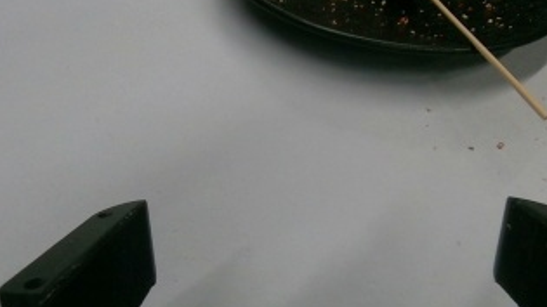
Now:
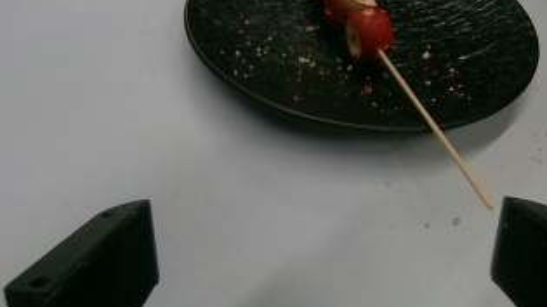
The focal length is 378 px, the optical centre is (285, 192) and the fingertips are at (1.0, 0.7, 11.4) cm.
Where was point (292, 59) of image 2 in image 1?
out of view
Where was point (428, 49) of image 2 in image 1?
out of view
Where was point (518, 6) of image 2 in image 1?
out of view
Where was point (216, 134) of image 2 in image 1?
[250, 64]
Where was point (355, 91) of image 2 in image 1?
[391, 21]
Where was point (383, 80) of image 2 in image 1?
[419, 14]
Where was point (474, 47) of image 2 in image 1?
out of view
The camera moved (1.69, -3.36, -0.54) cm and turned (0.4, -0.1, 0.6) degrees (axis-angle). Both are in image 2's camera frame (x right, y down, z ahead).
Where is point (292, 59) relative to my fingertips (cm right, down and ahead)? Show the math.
In image 1: out of view, so can't triangulate
Estimated depth ≈ 21.4 cm
Right of the camera = (x - centre x) * depth / focal length = (292 - 285) * 21.4 / 378 = 0.4 cm
Down from the camera = (y - centre y) * depth / focal length = (59 - 192) * 21.4 / 378 = -7.5 cm
Offset = (right, down, depth) - fingertips = (0.4, -7.5, 21.4) - (1.0, 0.7, 11.4) = (-0.6, -8.2, 10.0) cm
Between the fingers? no
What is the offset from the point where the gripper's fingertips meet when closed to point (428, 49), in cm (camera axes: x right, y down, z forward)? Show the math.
In image 1: out of view, so can't triangulate
Estimated depth ≈ 22.8 cm
Right of the camera = (x - centre x) * depth / focal length = (428 - 285) * 22.8 / 378 = 8.6 cm
Down from the camera = (y - centre y) * depth / focal length = (49 - 192) * 22.8 / 378 = -8.6 cm
Offset = (right, down, depth) - fingertips = (8.6, -8.6, 22.8) - (1.0, 0.7, 11.4) = (7.6, -9.3, 11.4) cm
Between the fingers? no
